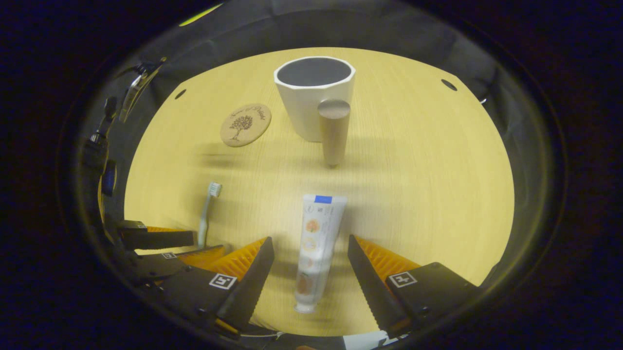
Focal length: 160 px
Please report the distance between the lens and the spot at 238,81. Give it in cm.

25.7 cm

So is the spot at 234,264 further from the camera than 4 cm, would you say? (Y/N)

Y

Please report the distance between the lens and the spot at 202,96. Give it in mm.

263 mm

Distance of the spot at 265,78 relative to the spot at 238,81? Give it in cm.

7.2 cm

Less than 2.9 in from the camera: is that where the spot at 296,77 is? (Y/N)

N

